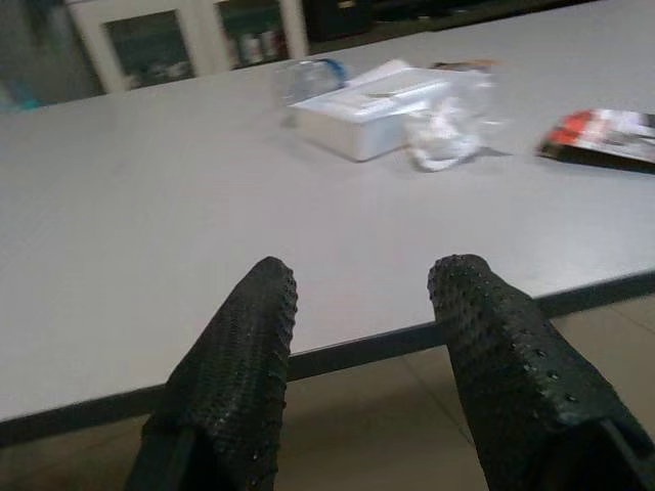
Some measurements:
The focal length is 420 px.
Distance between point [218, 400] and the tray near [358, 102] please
The direct distance between point [218, 400] and the tray near [358, 102] works out to 13.2 inches.
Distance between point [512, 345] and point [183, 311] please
The direct distance between point [512, 345] and point [183, 311] works out to 7.4 inches.
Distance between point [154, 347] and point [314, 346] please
The direct distance between point [154, 347] and point [314, 346] works out to 3.1 inches.
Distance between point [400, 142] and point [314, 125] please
The direct distance between point [400, 142] and point [314, 125] works out to 3.1 inches.
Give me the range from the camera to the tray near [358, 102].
Looking through the camera, the tray near [358, 102] is about 14.1 inches away.
